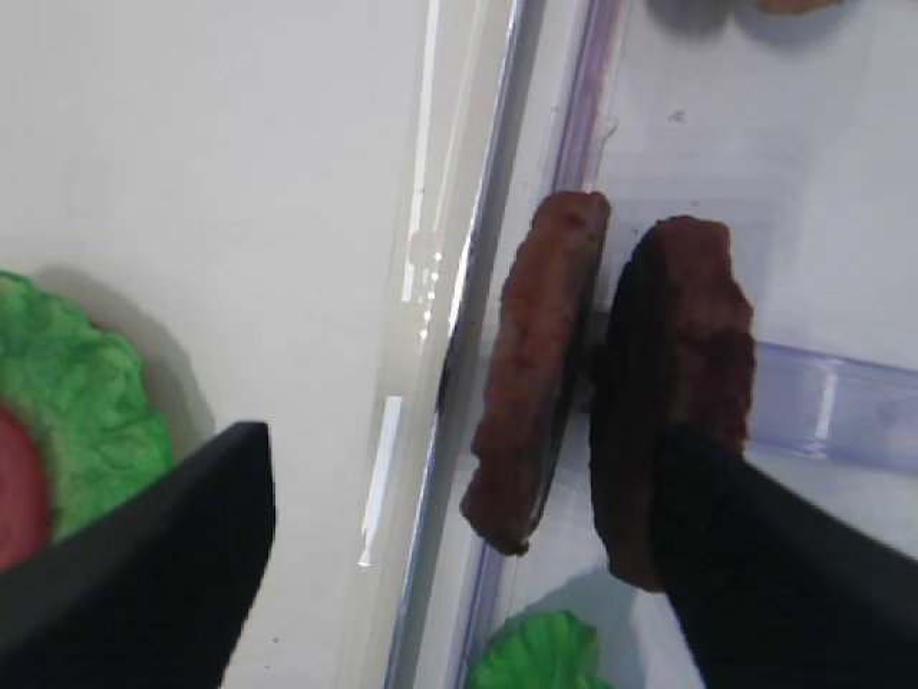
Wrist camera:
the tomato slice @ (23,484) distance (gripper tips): 158 mm
